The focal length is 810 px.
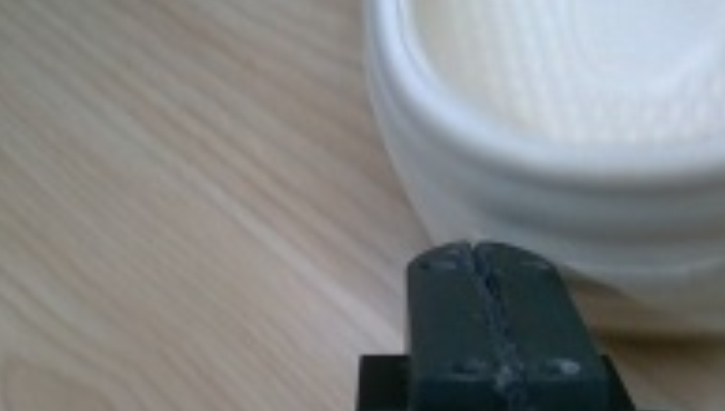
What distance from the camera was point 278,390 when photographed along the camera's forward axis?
0.141 metres

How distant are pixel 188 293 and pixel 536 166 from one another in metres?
0.088

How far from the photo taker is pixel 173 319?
0.508 feet

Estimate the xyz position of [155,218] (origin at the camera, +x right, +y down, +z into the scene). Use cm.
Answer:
(-4.2, 0.3, 17.0)

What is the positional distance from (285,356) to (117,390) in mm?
33

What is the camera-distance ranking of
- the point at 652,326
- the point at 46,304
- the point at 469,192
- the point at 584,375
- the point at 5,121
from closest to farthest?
1. the point at 584,375
2. the point at 469,192
3. the point at 652,326
4. the point at 46,304
5. the point at 5,121

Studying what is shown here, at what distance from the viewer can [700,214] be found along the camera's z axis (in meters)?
0.105

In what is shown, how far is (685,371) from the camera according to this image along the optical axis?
0.123 metres

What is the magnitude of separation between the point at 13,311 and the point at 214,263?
0.145 feet

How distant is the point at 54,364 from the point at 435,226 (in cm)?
8.2

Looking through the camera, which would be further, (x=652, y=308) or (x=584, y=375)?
(x=652, y=308)

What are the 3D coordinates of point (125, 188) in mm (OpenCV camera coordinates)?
(-50, -3, 176)

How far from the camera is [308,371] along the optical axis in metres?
0.141

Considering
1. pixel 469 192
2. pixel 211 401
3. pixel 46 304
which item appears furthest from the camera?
pixel 46 304

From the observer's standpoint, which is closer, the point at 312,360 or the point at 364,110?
the point at 312,360

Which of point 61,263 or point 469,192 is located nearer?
point 469,192

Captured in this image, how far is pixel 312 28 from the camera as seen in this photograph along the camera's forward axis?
0.187 meters

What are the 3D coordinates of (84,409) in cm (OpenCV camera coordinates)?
(-5.1, 3.8, 15.0)

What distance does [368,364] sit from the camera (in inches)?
3.68

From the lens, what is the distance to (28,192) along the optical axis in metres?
0.184

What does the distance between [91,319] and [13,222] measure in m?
0.036

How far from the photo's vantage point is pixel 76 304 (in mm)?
164
